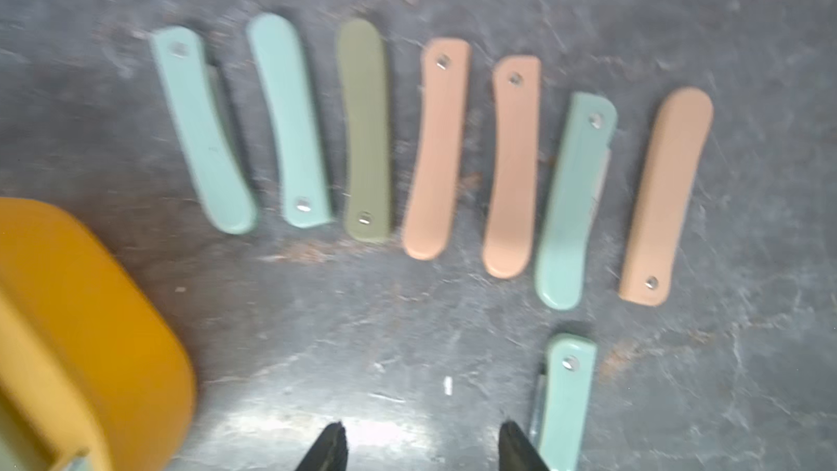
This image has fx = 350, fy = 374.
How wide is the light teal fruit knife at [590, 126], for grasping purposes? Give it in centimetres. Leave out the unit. 2.4
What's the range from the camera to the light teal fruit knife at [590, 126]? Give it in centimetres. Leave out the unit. 16.9
